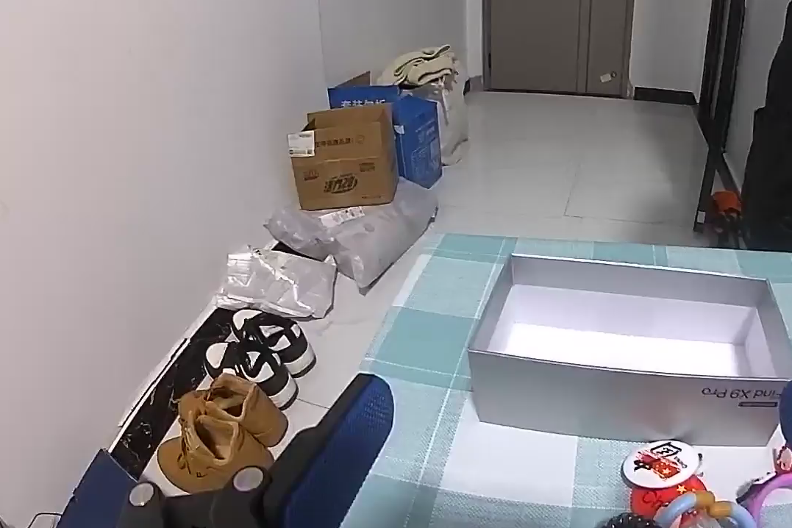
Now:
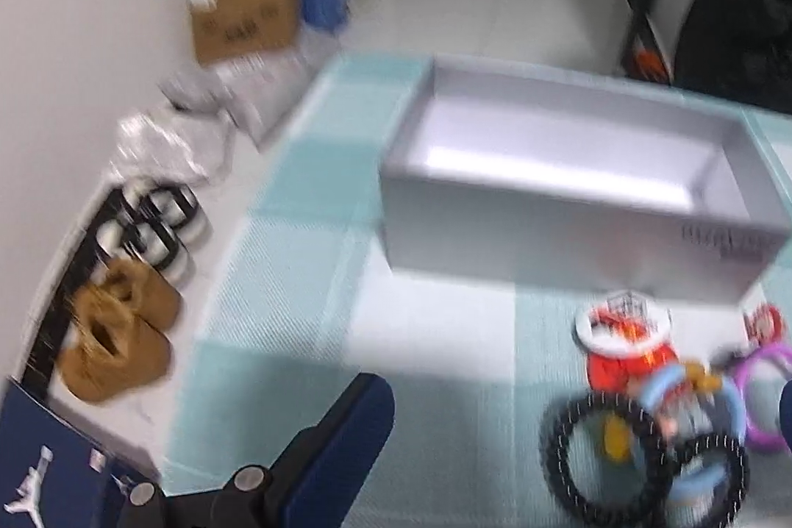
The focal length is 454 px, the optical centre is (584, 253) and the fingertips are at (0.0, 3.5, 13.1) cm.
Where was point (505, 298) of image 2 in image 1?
[569, 444]
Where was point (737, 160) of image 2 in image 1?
[767, 318]
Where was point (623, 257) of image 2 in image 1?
[663, 410]
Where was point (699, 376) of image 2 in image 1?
[710, 503]
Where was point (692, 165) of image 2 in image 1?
[732, 323]
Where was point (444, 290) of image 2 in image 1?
[521, 438]
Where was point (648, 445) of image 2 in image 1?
out of view
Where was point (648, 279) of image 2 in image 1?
[687, 426]
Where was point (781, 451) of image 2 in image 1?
out of view
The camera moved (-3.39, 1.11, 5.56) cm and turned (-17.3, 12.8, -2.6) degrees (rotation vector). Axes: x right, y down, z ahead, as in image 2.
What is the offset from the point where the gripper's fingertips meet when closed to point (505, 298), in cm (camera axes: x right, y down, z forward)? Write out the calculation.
In image 1: (569, 444)
Lens distortion: small
Without the rotation = (569, 444) rotated by (17.3, -12.8, 2.6) degrees = (464, 297)
Disparity in x = 464 - 505 = -41 px
Pixels from centre = 464 - 584 = -120 px
Depth = (focal length × move right - pixels from centre × move ahead) / disparity = (454 × (-3.39) - (-120) × 5.56) / (-41) = (-1539.06 - (-667.2)) / (-41) = -871.86 / (-41) = 21.3 cm
Right of the camera = (x - centre x) × depth / focal length = (505 - 584) × 21.3 / 454 = -3.7 cm
Down from the camera = (y - centre y) × depth / focal length = (298 - 253) × 21.3 / 454 = 2.1 cm
From the fingertips = (right, down, depth) - fingertips = (-3.7, 2.1, 21.3) - (0.0, 3.5, 13.1) = (-3.7, -1.4, 8.2) cm
Between the fingers? no
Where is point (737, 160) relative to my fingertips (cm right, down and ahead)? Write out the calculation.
In image 1: (767, 318)
Lens distortion: small
Without the rotation = (767, 318) rotated by (17.3, -12.8, 2.6) degrees = (657, 185)
Disparity in x = 657 - 737 = -80 px
Pixels from centre = 657 - 584 = 73 px
Depth = (focal length × move right - pixels from centre × move ahead) / disparity = (454 × (-3.39) - 73 × 5.56) / (-80) = (-1539.06 - 405.88) / (-80) = -1944.94 / (-80) = 24.3 cm
Right of the camera ≈ 8.7 cm
Down from the camera ≈ -5.3 cm
From the fingertips = (right, down, depth) - fingertips = (8.7, -5.3, 24.3) - (0.0, 3.5, 13.1) = (8.7, -8.8, 11.2) cm
Between the fingers? no
